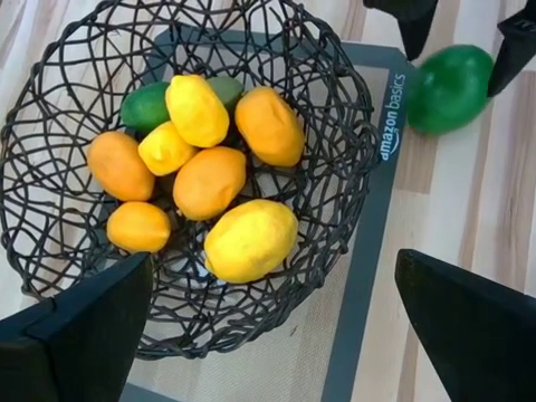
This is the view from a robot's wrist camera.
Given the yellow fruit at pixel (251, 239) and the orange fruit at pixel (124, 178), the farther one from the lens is the orange fruit.
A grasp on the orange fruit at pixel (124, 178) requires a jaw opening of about 49 mm.
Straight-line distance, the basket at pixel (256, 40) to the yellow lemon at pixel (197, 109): 158 mm.
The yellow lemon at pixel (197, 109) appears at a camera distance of 302 mm.
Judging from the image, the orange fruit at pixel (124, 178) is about 72 mm long.
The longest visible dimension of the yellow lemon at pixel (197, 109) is 65 mm.
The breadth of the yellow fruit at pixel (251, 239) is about 81 mm.
